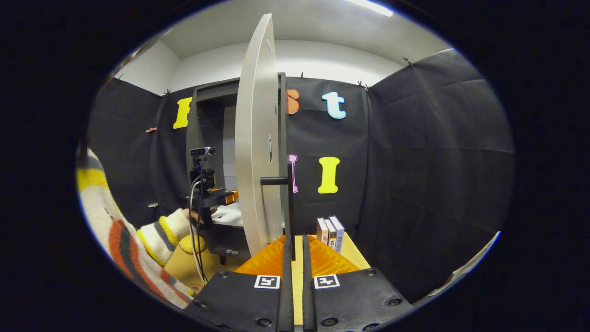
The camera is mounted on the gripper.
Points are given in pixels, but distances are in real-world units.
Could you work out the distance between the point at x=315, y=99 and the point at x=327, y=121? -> 18.5 cm or so.
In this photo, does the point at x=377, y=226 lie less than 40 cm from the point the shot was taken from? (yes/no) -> No.
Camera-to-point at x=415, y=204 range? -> It's roughly 55.7 cm from the lens.
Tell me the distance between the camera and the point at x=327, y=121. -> Estimated at 89.7 cm.
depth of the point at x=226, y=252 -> Around 49.0 cm.
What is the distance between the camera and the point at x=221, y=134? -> The camera is 67.4 cm from the point at x=221, y=134.
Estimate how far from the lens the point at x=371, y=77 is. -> The depth is 92.9 cm.
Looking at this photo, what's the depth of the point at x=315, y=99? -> It's about 87.6 cm away.
